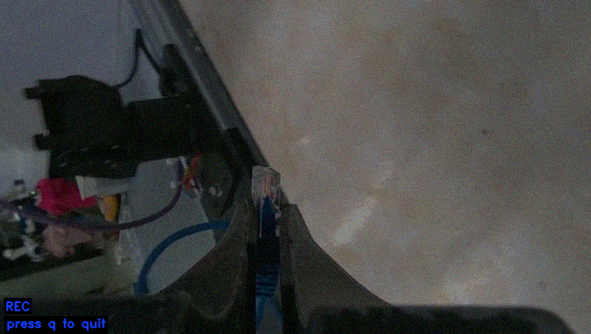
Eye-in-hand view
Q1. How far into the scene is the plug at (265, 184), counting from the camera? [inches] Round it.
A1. 5 inches

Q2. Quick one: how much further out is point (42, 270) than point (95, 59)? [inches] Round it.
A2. 91 inches

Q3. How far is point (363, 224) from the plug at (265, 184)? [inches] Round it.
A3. 5 inches

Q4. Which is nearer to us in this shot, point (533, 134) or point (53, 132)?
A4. Point (533, 134)

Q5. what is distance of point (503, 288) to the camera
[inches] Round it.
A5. 7 inches

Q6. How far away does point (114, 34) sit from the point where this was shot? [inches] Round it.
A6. 26 inches

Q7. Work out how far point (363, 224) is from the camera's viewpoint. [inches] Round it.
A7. 10 inches

